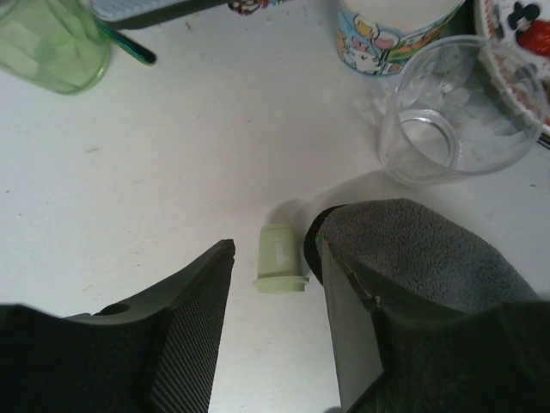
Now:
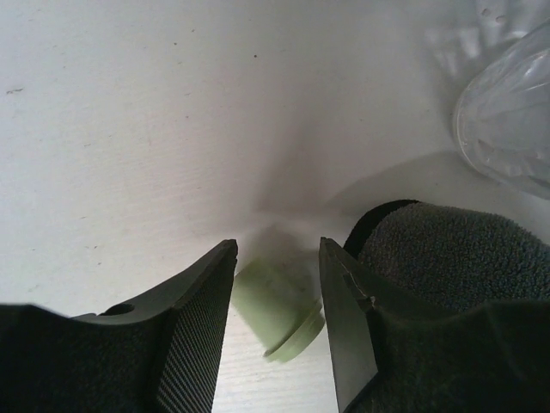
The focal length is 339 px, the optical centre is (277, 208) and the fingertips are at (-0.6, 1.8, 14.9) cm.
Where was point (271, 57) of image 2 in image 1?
[258, 121]
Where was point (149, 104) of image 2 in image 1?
[180, 153]
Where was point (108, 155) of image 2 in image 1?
[151, 187]
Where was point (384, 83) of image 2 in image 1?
[331, 132]
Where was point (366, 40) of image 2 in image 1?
[317, 108]
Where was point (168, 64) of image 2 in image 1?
[194, 129]
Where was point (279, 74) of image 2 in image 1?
[264, 131]
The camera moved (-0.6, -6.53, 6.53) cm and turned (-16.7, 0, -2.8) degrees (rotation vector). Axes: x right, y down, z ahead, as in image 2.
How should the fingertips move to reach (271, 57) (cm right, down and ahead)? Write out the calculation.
Match in image 1: (258, 121)
Lens distortion: small
Without the rotation = (258, 121) rotated by (16.7, 0, 2.8) degrees = (263, 3)
Disparity in y = 3 − 57 = -54 px
Pixels from centre = 3 − 208 = -205 px
Depth = (focal length × move down − pixels from centre × move ahead) / disparity = (339 × (-6.53) − (-205) × 6.53) / (-54) = (-2213.67 − (-1338.65)) / (-54) = -875.02 / (-54) = 16.2 cm
Right of the camera = (x − centre x) × depth / focal length = (271 − 277) × 16.2 / 339 = -0.3 cm
Down from the camera = (y − centre y) × depth / focal length = (57 − 208) × 16.2 / 339 = -7.2 cm
Offset = (right, down, depth) − fingertips = (-0.3, -7.2, 16.2) − (-0.6, 1.8, 14.9) = (0.3, -9.0, 1.3) cm
Between the fingers? no
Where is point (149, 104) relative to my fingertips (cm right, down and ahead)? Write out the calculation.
Match in image 1: (180, 153)
Lens distortion: small
Without the rotation = (180, 153) rotated by (16.7, 0, 2.8) degrees = (176, 38)
Disparity in y = 38 − 104 = -66 px
Pixels from centre = 38 − 208 = -170 px
Depth = (focal length × move down − pixels from centre × move ahead) / disparity = (339 × (-6.53) − (-170) × 6.53) / (-66) = (-2213.67 − (-1110.1)) / (-66) = -1103.57 / (-66) = 16.7 cm
Right of the camera = (x − centre x) × depth / focal length = (149 − 277) × 16.7 / 339 = -6.3 cm
Down from the camera = (y − centre y) × depth / focal length = (104 − 208) × 16.7 / 339 = -5.1 cm
Offset = (right, down, depth) − fingertips = (-6.3, -5.1, 16.7) − (-0.6, 1.8, 14.9) = (-5.7, -6.9, 1.8) cm
Between the fingers? no
